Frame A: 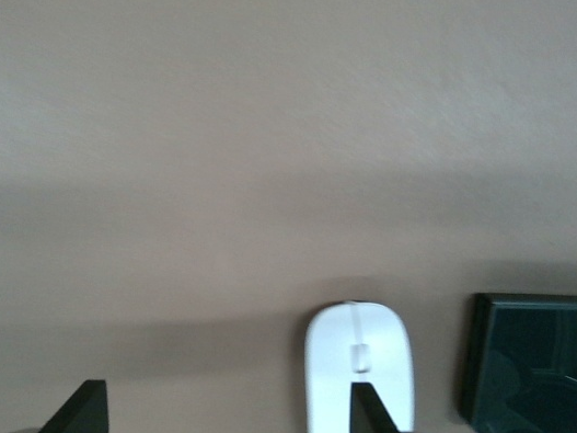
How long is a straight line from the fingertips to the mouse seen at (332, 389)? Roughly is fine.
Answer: roughly 8 cm
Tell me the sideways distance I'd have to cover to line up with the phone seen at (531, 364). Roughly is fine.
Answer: 17 cm to the right
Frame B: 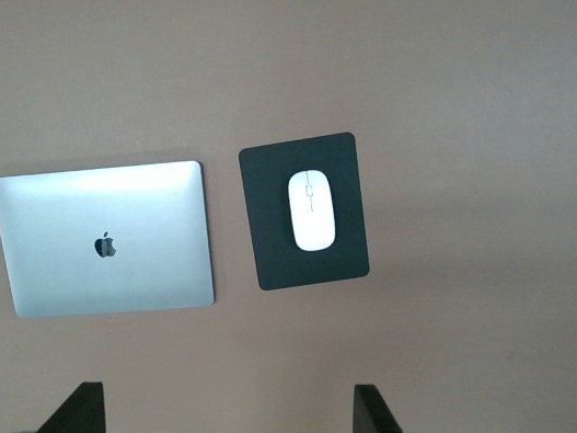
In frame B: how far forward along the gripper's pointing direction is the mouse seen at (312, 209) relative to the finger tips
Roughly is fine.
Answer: roughly 43 cm
